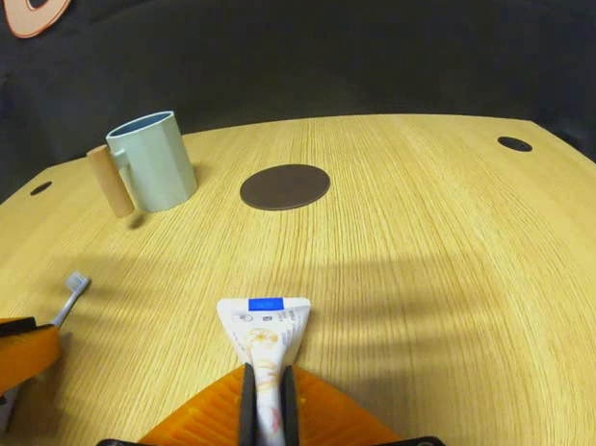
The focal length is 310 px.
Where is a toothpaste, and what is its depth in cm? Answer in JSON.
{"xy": [268, 337], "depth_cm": 13.6}
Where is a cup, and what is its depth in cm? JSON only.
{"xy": [140, 161], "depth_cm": 25.6}
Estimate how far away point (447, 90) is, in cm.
35.8
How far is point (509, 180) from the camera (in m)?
0.237
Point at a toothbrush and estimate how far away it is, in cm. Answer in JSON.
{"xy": [80, 280], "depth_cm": 22.7}
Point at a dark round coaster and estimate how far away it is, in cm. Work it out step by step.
Pixel: (289, 185)
Endpoints: (240, 193), (329, 180)
Apparent size = sqrt((329 - 240)^2 + (193 - 180)^2) = 90 px
True size ≈ 8.6 cm
Distance from the camera = focal length * true size / apparent size = 310 * 8.6 / 90 = 29.6 cm
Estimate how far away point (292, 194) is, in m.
0.275
